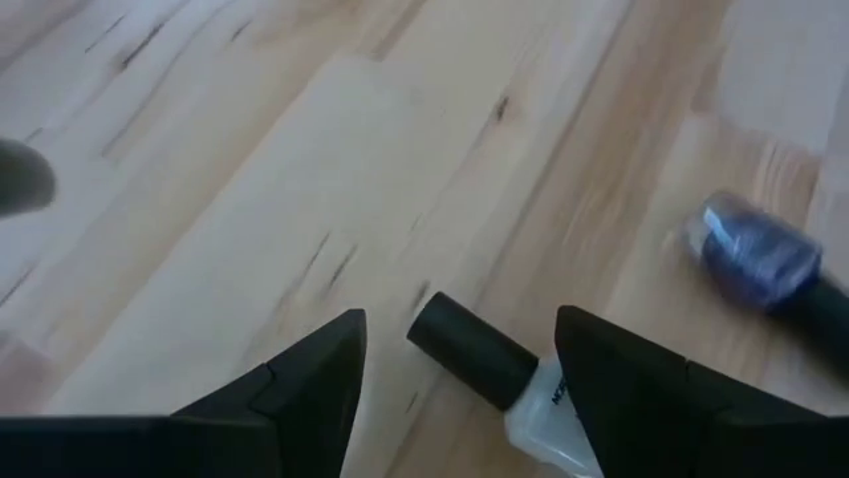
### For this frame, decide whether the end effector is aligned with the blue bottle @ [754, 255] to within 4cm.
No

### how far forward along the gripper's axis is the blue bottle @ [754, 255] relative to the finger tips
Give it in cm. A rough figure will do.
Close to 1cm.

